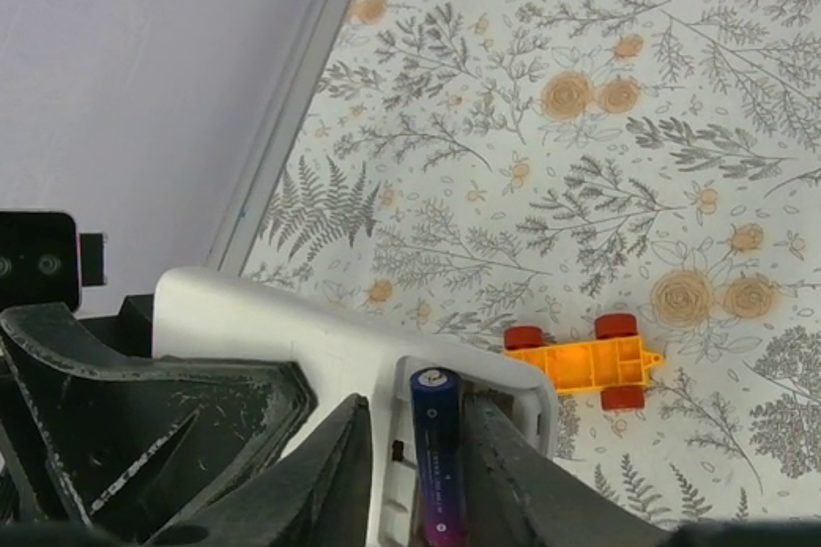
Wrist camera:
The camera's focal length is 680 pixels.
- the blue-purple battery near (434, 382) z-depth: 14.2 cm
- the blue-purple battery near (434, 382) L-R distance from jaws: right: 0.4 cm
